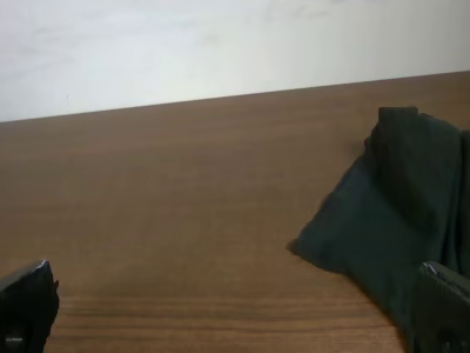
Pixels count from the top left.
What lateral correction lines the TCP up with the T-shirt located at (449, 212)? (in cm) Positive means right. Answer: +18
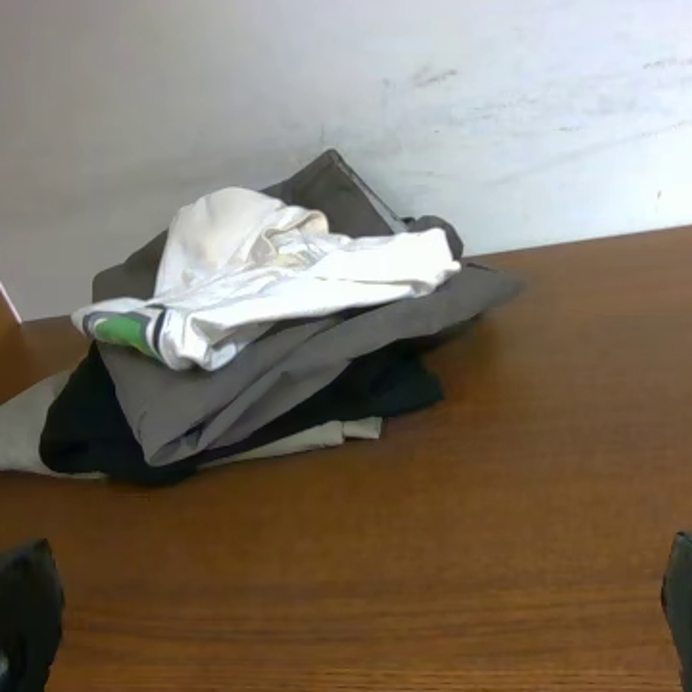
What lateral correction lines the TCP up with the white garment located at (289, 279)? (in cm) Positive means right. Answer: -5
